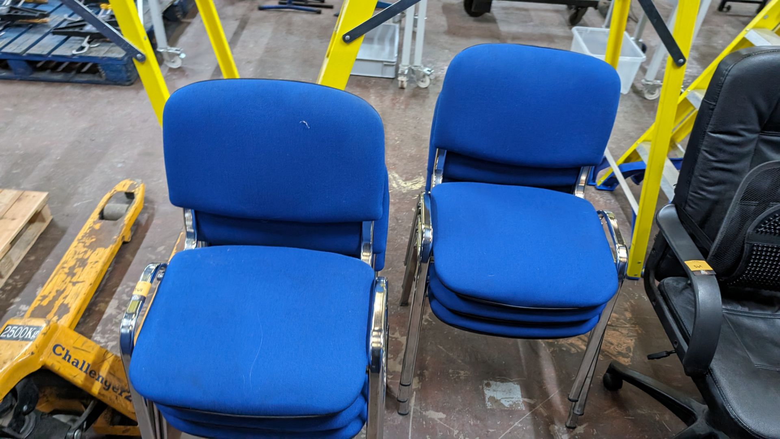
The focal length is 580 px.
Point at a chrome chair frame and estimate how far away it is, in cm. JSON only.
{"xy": [421, 287], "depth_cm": 137.6}
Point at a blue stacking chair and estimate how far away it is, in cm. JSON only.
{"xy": [516, 206], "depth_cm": 148.9}
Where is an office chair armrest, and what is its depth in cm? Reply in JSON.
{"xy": [701, 293], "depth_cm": 122.3}
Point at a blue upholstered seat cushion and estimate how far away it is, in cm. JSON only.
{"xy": [256, 333], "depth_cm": 110.8}
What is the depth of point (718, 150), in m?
1.351
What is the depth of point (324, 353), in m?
1.084
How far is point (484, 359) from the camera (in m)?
1.703
